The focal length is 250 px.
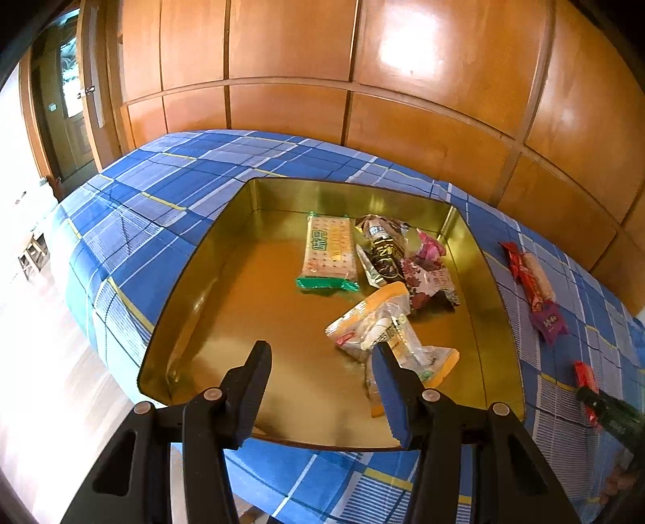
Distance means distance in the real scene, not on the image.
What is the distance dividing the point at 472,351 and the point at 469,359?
0.01m

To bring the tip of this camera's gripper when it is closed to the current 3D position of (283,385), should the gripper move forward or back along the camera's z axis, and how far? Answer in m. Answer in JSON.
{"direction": "forward", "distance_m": 0.050}

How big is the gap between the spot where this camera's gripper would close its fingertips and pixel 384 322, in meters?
0.06

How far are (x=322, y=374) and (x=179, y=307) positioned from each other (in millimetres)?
130

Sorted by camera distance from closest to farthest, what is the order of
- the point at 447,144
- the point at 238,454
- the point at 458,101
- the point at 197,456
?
the point at 197,456
the point at 238,454
the point at 458,101
the point at 447,144

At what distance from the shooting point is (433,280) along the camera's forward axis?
224 millimetres

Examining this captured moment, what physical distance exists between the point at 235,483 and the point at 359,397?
127 millimetres

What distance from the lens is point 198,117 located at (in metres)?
0.63

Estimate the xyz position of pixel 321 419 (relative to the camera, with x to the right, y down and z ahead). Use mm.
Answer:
(1, 104, 166)

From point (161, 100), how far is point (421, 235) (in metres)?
1.06

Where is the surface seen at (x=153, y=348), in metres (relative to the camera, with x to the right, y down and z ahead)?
(-0.119, 0.048, 0.142)

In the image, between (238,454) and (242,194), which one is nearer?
(238,454)

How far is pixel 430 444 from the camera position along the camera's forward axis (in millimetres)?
52

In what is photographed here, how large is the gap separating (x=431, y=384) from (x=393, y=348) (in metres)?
0.04

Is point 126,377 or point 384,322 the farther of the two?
point 126,377

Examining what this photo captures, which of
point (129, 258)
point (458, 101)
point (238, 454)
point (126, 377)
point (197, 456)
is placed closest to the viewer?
point (197, 456)

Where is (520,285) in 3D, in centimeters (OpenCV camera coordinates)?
(29.5, 0.7, 27.8)

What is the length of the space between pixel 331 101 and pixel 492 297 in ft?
1.74

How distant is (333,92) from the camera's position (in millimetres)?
448

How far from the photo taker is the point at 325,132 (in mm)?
532

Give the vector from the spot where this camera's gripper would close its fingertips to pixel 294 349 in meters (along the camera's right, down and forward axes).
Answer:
(-0.022, 0.023, 0.072)

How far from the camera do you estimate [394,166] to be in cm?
46.2

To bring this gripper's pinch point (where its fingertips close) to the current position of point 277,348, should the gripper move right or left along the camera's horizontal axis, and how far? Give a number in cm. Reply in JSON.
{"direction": "left", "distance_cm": 3.6}

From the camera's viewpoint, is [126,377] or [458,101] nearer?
[126,377]

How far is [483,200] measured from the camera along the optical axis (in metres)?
0.46

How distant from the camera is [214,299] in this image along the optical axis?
227mm

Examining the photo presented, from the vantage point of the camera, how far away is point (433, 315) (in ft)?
0.76
